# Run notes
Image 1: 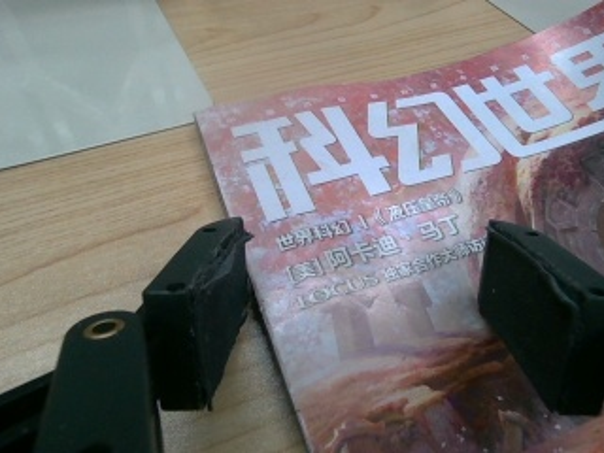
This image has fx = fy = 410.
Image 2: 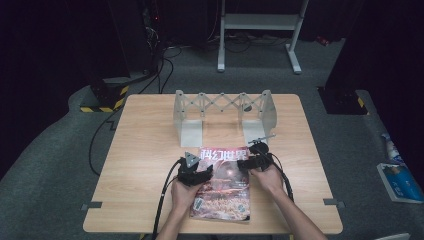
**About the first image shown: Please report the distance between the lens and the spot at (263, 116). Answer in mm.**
Looking through the camera, the spot at (263, 116) is about 143 mm away.

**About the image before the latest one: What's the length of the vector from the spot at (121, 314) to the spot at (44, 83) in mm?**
From the spot at (121, 314) to the spot at (44, 83) it is 123 mm.

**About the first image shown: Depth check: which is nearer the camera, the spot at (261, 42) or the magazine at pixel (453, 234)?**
Between the spot at (261, 42) and the magazine at pixel (453, 234), the one more in the foreground is the magazine at pixel (453, 234).

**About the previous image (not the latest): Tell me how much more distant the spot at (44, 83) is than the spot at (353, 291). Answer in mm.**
The additional distance from the camera to the spot at (44, 83), beyond the spot at (353, 291), is 44 mm.

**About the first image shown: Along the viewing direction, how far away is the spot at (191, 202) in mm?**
Looking through the camera, the spot at (191, 202) is about 125 mm away.

